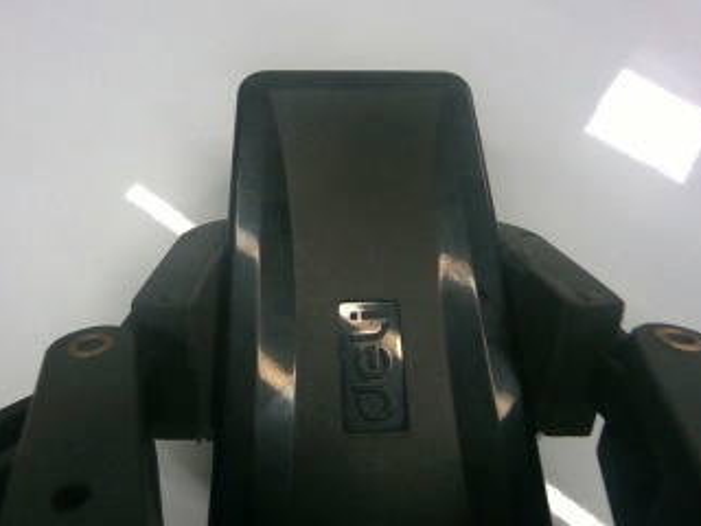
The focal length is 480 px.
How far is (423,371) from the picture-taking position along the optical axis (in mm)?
80

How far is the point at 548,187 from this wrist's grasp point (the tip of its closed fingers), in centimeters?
7.1

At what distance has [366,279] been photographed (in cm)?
8.6

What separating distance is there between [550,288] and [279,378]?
1.81 inches

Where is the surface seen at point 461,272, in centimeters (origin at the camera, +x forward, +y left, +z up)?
(8.7, -2.0, -0.2)

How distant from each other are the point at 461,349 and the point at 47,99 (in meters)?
0.141

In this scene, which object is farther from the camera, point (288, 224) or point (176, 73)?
point (176, 73)

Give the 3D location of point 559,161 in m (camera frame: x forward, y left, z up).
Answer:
(0.149, -0.064, 0.031)

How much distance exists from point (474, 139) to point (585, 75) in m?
0.093

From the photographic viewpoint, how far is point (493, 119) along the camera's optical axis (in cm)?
15.3

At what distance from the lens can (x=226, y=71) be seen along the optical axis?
5.94 inches

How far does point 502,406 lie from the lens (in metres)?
0.079

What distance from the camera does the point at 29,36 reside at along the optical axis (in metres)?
0.146

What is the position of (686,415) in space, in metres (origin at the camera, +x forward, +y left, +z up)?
(0.059, -0.040, -0.018)

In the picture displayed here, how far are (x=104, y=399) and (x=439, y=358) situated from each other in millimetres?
51

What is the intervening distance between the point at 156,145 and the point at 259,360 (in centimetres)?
8.8

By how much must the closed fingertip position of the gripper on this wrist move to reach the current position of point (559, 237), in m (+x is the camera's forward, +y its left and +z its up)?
(0.025, -0.057, 0.014)

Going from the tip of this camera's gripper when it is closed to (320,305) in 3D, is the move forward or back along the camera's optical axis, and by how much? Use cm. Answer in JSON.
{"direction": "back", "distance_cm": 2.9}

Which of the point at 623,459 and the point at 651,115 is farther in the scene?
the point at 651,115

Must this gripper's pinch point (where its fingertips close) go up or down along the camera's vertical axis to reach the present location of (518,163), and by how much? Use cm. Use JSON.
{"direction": "up", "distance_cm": 3.7}

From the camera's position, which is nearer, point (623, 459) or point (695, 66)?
point (623, 459)

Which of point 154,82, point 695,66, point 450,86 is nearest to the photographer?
point 450,86

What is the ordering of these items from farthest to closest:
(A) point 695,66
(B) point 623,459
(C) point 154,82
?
(A) point 695,66
(C) point 154,82
(B) point 623,459

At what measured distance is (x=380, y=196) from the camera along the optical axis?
92 mm

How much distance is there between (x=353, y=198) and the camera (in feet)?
0.300

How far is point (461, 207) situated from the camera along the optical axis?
0.093 m

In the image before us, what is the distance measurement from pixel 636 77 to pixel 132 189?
0.168 meters
